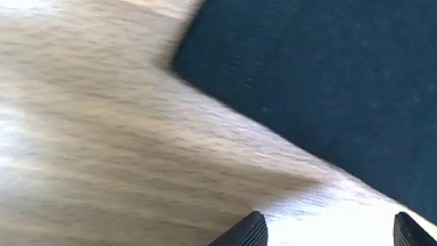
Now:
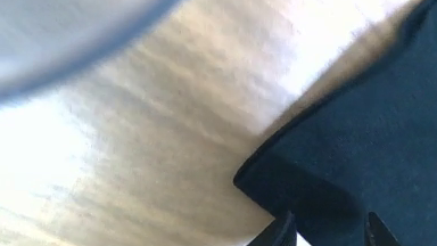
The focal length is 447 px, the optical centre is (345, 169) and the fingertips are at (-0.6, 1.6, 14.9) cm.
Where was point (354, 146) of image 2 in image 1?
out of view
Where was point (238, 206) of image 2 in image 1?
[183, 84]
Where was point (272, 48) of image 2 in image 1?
out of view
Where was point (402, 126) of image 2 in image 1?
out of view
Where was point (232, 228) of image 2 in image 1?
[183, 112]
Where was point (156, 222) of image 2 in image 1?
[90, 115]
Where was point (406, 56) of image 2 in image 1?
out of view
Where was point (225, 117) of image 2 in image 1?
out of view
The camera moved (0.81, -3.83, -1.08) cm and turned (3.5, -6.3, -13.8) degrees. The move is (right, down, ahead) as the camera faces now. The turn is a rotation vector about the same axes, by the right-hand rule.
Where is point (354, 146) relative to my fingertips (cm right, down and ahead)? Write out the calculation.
In image 1: out of view, so can't triangulate
Depth by eye ~ 15.0 cm
Right of the camera = (x - centre x) * depth / focal length = (354 - 345) * 15.0 / 447 = 0.3 cm
Down from the camera = (y - centre y) * depth / focal length = (146 - 169) * 15.0 / 447 = -0.8 cm
Offset = (right, down, depth) - fingertips = (0.3, -0.8, 15.0) - (-0.6, 1.6, 14.9) = (0.9, -2.4, 0.1) cm
Is that point where the fingertips would close? no
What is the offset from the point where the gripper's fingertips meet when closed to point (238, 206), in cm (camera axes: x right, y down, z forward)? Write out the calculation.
In image 1: (183, 84)
Lens distortion: small
Corrected for the turn = (183, 84) rotated by (-3.5, 6.3, 13.8) degrees = (258, 85)
Shift in y = 85 - 206 = -121 px
Pixels from centre = 85 - 169 = -84 px
Depth = (focal length * move down - pixels from centre * move ahead) / shift = (447 * (-3.83) - (-84) * (-1.08)) / (-121) = (-1712.01 - 90.72) / (-121) = -1802.73 / (-121) = 14.9 cm
Right of the camera = (x - centre x) * depth / focal length = (238 - 345) * 14.9 / 447 = -3.6 cm
Down from the camera = (y - centre y) * depth / focal length = (206 - 169) * 14.9 / 447 = 1.2 cm
Offset = (right, down, depth) - fingertips = (-3.6, 1.2, 14.9) - (-0.6, 1.6, 14.9) = (-3.0, -0.4, 0.0) cm
Is that point where the fingertips would close? maybe
